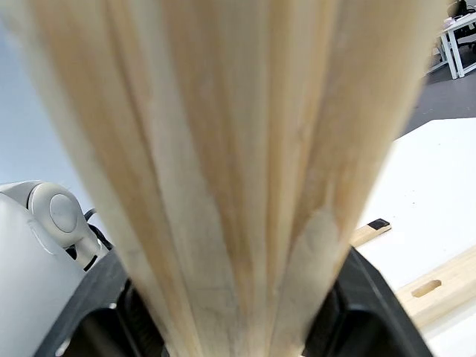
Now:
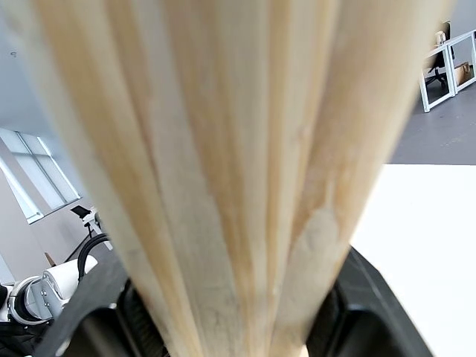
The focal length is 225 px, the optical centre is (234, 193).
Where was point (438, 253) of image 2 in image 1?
out of view
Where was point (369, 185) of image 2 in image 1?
on the gripper
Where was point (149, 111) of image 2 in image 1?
moved
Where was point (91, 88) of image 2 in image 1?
moved
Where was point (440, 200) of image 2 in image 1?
out of view
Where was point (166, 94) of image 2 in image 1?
moved
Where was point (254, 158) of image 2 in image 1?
moved
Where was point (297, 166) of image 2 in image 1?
moved
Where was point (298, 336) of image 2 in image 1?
moved
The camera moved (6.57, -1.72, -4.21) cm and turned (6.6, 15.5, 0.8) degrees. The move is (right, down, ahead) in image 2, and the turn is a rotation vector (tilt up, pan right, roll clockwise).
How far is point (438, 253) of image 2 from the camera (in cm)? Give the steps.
Same point in image 1: out of view, so can't triangulate
Estimated depth: about 29.1 cm
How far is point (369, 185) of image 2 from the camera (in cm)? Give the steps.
Same point in image 1: it moves with the camera, so can't triangulate
Estimated depth: about 4.8 cm
